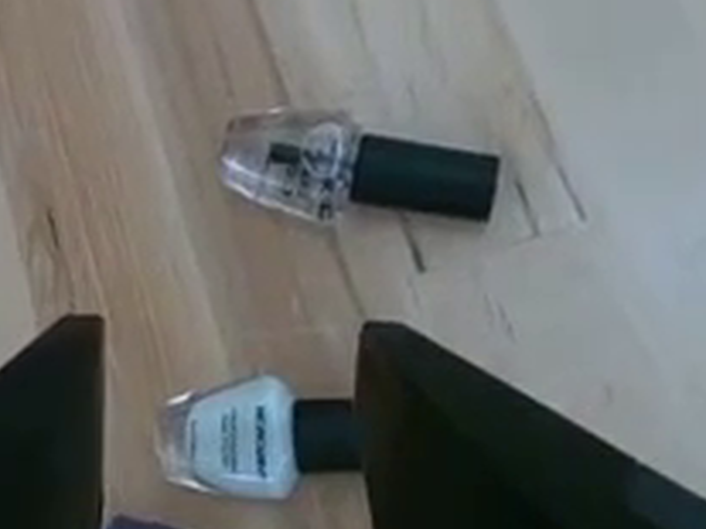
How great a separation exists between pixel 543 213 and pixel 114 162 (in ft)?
0.341

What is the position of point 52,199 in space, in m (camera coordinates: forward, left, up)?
(0.276, 0.077, 0.016)

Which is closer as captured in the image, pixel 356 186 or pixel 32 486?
pixel 32 486

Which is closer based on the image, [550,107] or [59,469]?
[59,469]

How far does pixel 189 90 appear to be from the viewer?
0.276 m

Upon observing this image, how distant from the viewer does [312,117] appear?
264mm

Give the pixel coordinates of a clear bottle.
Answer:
[353, 172]

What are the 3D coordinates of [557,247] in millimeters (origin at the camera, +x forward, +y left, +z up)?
(260, -44, 4)

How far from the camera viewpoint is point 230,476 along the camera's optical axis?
0.807ft

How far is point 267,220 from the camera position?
0.269 m

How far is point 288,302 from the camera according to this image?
0.265 meters

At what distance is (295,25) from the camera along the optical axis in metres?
0.276

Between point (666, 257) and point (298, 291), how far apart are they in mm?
80

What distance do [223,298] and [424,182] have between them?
0.055 m

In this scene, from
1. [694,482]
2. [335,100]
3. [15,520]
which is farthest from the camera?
[335,100]

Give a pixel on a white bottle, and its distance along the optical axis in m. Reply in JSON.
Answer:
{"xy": [243, 435], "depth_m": 0.246}

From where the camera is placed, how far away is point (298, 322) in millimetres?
264

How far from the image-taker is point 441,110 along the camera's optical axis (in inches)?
10.54

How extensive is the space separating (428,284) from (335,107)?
0.048 m
